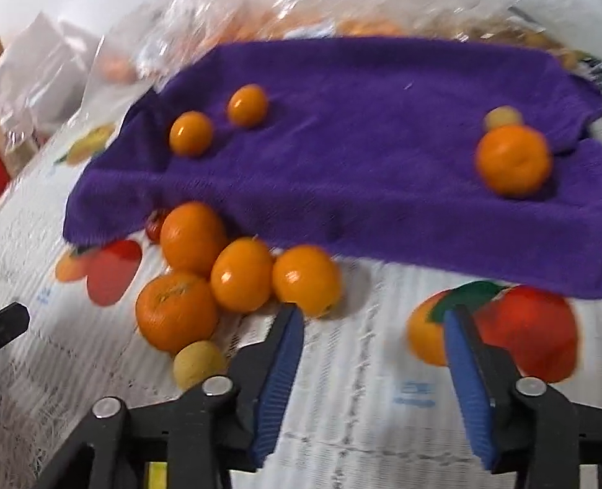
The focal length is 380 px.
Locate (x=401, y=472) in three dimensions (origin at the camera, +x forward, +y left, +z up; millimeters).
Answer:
(126, -35, -90)

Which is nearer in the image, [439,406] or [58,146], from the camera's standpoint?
[439,406]

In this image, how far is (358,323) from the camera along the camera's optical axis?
0.17m

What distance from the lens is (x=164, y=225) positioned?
0.19m

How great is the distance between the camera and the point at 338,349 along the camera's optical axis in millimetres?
168

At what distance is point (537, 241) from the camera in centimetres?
15.0

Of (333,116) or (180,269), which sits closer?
(180,269)

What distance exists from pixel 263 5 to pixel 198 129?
0.668ft

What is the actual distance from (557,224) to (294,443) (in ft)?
0.49

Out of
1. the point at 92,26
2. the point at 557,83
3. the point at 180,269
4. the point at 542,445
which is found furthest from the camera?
the point at 92,26

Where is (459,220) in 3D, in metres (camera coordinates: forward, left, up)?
(0.162, -0.071, 0.011)

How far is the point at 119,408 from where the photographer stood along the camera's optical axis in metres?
0.07

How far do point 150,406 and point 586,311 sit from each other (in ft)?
0.60

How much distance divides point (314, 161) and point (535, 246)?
0.15 meters

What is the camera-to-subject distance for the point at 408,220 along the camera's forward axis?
0.560ft

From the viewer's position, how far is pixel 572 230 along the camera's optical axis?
141mm

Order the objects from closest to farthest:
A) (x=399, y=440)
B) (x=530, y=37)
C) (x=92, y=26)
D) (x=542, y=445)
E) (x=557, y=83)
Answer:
(x=542, y=445) → (x=399, y=440) → (x=557, y=83) → (x=530, y=37) → (x=92, y=26)

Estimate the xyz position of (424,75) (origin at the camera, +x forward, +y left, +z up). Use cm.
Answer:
(29.2, -10.3, 14.5)

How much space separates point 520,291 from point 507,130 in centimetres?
8.8

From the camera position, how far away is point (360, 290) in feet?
0.60

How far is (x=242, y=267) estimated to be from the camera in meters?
0.18

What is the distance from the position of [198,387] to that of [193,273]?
0.370 feet

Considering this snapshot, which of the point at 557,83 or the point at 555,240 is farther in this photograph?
the point at 557,83
